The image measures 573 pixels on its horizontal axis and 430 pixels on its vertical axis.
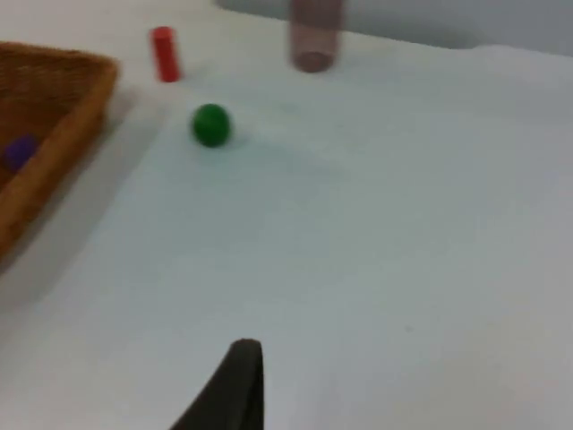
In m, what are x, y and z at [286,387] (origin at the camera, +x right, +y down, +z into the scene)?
(0.000, 0.118, 0.411)

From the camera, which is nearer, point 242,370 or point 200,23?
point 242,370

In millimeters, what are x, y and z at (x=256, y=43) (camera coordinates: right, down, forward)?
(-39, -253, 740)

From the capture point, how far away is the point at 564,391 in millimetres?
404

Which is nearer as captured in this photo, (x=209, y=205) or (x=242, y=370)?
(x=242, y=370)

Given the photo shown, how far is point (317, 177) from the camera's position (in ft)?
1.842

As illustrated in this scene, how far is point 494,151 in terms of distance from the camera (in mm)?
579

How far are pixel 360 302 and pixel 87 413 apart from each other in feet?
0.748

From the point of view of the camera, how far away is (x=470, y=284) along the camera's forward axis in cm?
46.8

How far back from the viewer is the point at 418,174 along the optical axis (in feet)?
1.836

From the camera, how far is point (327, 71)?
0.689m

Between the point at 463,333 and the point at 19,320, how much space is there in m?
0.364

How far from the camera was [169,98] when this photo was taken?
2.179 ft

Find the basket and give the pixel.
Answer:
(63,112)

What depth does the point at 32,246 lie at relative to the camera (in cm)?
51.3

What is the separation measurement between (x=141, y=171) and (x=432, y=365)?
34.9 centimetres

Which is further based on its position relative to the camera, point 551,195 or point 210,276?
point 551,195

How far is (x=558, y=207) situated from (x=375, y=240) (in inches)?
7.07
